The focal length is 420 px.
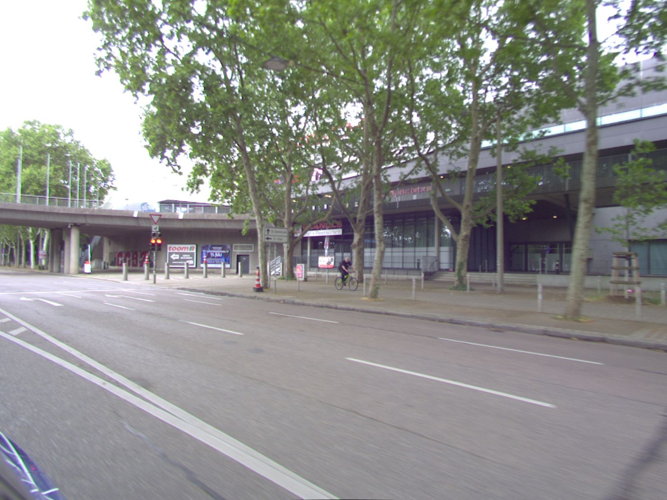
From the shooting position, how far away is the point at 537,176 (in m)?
24.4

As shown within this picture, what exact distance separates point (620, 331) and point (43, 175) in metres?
64.8

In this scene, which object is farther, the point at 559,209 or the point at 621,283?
the point at 559,209

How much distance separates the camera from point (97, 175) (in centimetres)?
6528

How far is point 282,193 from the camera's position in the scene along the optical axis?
119 feet

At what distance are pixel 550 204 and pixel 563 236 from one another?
903 centimetres

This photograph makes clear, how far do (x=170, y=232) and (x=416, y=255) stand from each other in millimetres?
28576

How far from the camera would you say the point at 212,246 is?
48.5m

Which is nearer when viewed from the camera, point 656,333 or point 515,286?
point 656,333

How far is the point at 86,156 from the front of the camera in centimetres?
6308

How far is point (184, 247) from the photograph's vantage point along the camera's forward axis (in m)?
49.1

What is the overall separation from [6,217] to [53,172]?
1850cm

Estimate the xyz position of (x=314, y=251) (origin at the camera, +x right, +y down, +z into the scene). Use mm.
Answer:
(-2233, 225, 49245)

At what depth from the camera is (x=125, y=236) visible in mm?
54487

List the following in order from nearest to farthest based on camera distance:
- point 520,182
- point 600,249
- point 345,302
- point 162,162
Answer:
point 345,302 < point 162,162 < point 520,182 < point 600,249

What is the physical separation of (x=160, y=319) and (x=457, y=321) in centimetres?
853

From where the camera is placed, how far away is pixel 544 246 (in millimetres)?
35650

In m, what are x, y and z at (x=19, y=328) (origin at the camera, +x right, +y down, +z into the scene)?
(-7.30, 1.77, 9.92)

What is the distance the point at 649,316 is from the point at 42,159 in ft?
221

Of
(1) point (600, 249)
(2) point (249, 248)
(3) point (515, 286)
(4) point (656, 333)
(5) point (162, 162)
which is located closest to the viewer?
(4) point (656, 333)

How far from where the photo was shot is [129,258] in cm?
5756

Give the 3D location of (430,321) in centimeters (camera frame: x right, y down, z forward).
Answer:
(290, 208, 1237)

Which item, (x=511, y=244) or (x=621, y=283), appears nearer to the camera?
(x=621, y=283)
